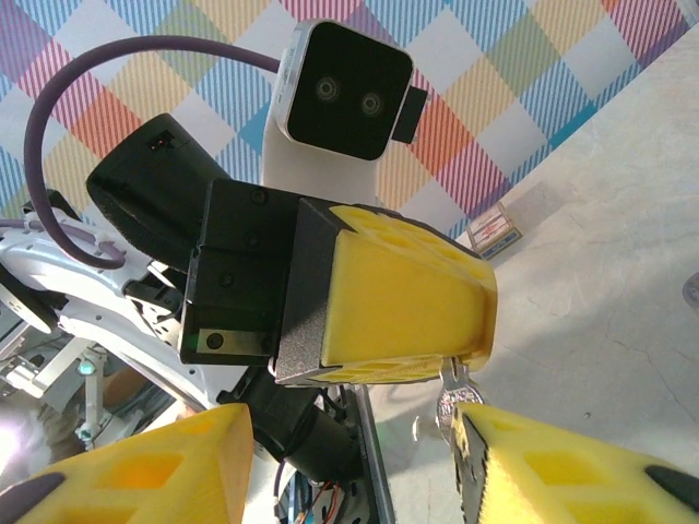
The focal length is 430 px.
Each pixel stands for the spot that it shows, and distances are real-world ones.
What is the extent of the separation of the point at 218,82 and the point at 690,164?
58.1cm

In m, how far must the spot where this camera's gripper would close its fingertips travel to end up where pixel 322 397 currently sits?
0.460

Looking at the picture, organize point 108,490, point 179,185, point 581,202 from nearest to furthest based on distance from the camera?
1. point 108,490
2. point 179,185
3. point 581,202

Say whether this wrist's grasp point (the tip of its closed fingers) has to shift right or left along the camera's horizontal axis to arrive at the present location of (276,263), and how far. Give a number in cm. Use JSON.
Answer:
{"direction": "left", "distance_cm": 2.5}

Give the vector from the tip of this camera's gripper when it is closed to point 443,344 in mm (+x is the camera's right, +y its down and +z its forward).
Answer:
(21, -17, 3)

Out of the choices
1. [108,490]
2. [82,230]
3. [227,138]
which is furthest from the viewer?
[227,138]

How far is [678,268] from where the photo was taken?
32.9 centimetres

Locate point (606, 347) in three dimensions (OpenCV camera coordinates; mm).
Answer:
(201, 64, 326)

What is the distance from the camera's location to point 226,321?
152 millimetres

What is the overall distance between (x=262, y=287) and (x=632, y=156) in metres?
0.488

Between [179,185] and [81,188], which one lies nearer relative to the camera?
[179,185]

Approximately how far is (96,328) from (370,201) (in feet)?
1.109

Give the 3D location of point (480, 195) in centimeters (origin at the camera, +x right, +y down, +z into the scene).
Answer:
(22.4, -11.2, 70.7)

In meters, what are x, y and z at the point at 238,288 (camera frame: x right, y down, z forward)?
(-0.037, 0.009, 0.148)

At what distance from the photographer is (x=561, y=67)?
65.6 cm

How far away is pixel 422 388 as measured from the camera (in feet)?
1.499

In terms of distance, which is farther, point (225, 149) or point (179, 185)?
point (225, 149)

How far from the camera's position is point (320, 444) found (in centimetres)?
42.2

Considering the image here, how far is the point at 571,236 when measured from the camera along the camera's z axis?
45.1 cm

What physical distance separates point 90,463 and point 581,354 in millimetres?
357

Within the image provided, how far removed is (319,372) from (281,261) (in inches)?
2.08

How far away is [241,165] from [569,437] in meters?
0.644

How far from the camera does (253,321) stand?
0.509 ft

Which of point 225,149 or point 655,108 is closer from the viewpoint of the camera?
point 655,108

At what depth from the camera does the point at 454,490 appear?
1.096 ft

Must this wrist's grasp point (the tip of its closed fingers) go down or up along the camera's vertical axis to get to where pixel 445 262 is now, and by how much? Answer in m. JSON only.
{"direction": "up", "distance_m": 0.035}

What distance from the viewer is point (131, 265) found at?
317mm
